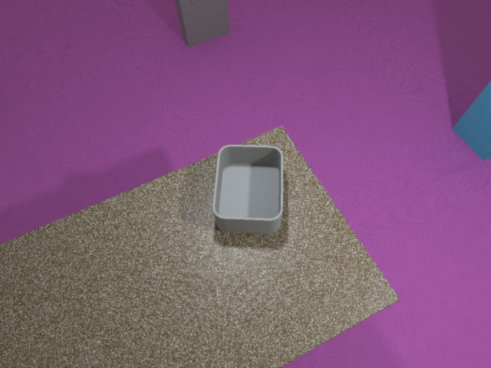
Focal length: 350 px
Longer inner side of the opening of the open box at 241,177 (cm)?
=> 22.5cm
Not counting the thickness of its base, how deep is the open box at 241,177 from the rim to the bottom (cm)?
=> 9.6cm
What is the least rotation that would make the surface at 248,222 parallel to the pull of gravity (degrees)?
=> 2 deg
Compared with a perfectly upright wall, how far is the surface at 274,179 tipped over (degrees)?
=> 90 deg
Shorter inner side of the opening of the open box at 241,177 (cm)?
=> 17.7cm
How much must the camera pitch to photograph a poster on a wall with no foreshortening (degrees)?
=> 62 deg
